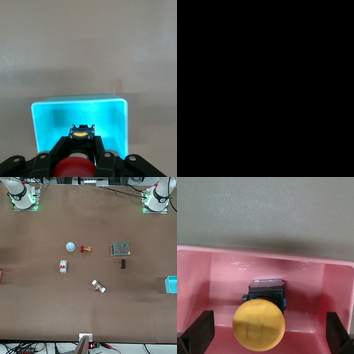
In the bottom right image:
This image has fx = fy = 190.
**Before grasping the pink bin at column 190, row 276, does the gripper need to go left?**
Yes

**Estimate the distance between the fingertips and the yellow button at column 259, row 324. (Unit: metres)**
About 0.030 m

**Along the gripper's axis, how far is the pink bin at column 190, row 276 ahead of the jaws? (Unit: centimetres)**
About 0.6 cm

